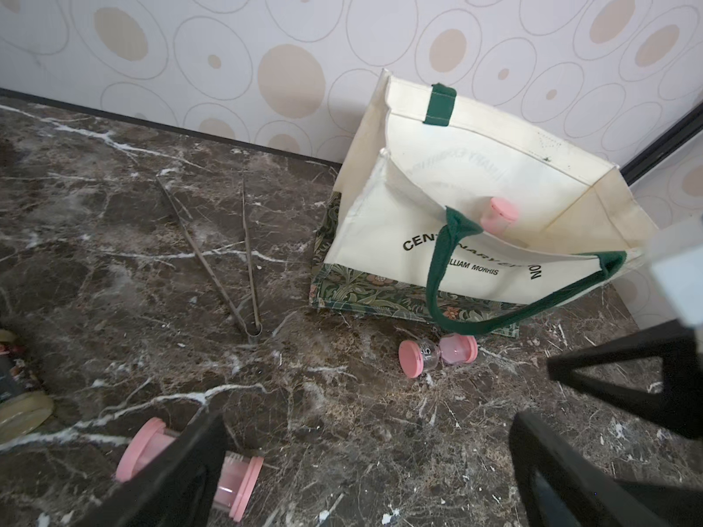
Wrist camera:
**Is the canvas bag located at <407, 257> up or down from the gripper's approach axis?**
down

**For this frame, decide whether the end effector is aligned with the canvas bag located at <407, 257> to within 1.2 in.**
no

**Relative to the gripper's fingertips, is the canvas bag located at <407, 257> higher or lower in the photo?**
higher

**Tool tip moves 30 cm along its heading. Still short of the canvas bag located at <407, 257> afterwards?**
no

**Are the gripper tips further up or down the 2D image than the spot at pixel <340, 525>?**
up

